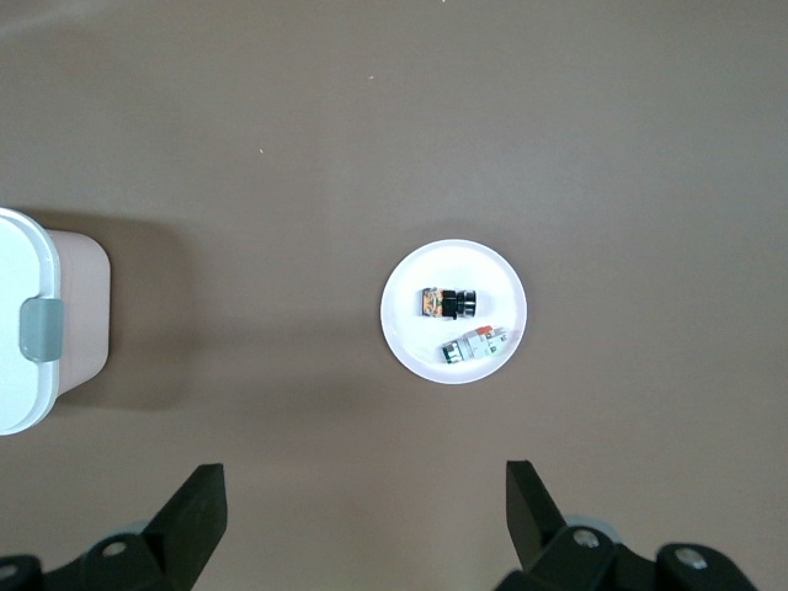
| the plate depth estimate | 621 mm |
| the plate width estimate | 187 mm |
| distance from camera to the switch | 599 mm |
